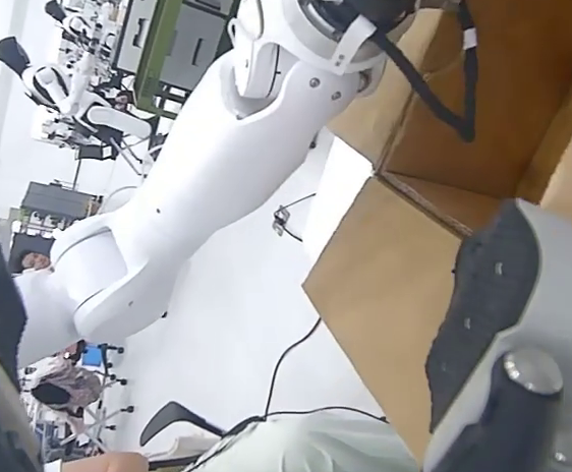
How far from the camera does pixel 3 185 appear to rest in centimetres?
597.4

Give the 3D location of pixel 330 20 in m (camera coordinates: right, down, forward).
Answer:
(0.021, -0.113, 0.251)

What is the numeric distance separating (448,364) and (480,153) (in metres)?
0.394

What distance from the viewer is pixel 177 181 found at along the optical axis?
38.7cm

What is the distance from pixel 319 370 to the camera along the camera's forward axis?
69.22 inches

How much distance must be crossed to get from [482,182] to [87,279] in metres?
0.379

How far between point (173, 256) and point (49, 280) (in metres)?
0.129

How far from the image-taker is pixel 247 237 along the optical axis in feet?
8.396

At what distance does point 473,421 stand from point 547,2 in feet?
1.464

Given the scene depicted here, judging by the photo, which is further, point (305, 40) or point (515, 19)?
point (515, 19)

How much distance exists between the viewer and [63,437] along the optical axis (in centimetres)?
343.9

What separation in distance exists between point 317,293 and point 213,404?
2230 millimetres

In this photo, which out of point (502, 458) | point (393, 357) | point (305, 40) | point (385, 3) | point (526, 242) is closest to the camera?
point (502, 458)

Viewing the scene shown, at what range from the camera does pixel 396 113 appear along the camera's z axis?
1.347 ft

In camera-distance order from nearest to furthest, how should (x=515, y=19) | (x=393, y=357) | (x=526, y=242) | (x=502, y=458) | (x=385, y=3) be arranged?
(x=502, y=458) < (x=526, y=242) < (x=385, y=3) < (x=393, y=357) < (x=515, y=19)

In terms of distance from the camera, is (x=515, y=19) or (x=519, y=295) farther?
(x=515, y=19)

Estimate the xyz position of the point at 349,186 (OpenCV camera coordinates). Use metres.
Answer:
(0.086, -0.072, 0.727)

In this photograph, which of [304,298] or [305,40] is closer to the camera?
[305,40]

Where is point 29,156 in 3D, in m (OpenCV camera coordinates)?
(-3.373, -1.016, 5.937)

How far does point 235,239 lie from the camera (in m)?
2.701

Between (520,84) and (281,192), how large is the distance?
1903mm

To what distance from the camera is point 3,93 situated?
5801mm

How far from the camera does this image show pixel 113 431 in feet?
12.852
